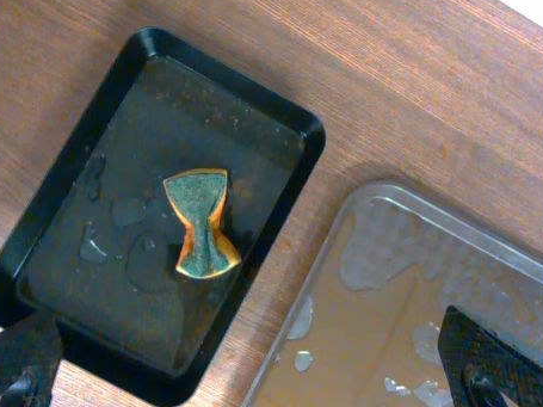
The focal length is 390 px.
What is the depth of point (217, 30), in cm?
37.1
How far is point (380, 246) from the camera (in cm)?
37.1
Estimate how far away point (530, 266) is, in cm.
38.4
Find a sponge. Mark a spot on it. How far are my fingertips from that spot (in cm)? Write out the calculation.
Where the fingertips would meet: at (249, 330), depth ≈ 9.5 cm
Sponge: at (195, 187), depth ≈ 32.8 cm
Ahead = object depth − fingertip depth = 32.8 − 9.5 = 23.3 cm
Right of the fingertips ≈ -4.8 cm
Down from the fingertips ≈ -3.8 cm
Straight-line distance = √(ahead² + right² + down²) = √(23.3² + (-4.8)² + (-3.8)²) = 24.1 cm
